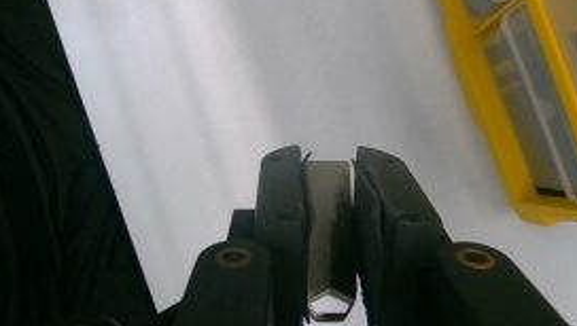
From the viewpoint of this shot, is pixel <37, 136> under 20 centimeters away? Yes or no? no
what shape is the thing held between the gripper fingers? long, thin and rectangular
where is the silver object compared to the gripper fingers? between the two fingers
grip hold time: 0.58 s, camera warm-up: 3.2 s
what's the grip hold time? 0.58 s
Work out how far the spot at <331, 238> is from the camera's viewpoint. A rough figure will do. 10 centimeters
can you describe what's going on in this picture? a black two-finger gripper is holding a slim metallic object over a white surface. a yellow case with clear and grey parts sits in the upper right corner, and dark fabric or a dark area fills the left side.
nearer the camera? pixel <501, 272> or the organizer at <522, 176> pixel <501, 272>
